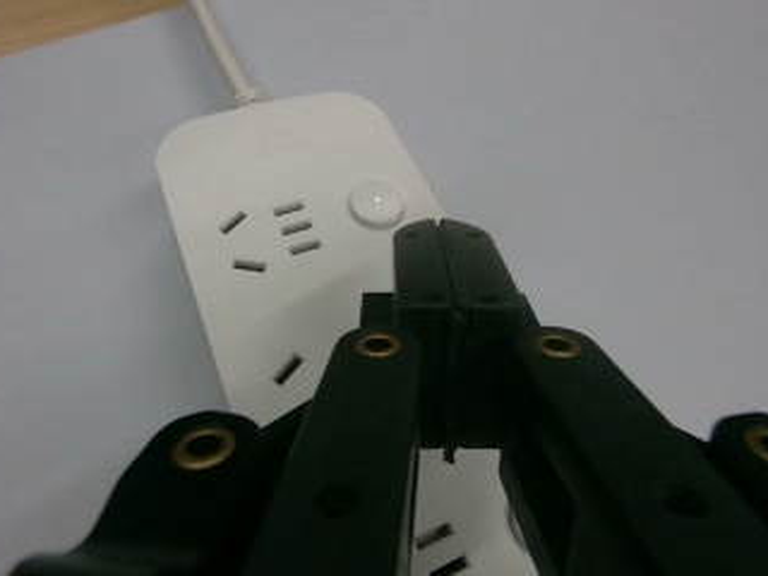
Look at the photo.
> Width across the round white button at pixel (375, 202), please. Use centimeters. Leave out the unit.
1.4
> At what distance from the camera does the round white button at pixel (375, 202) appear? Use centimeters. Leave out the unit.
13.7
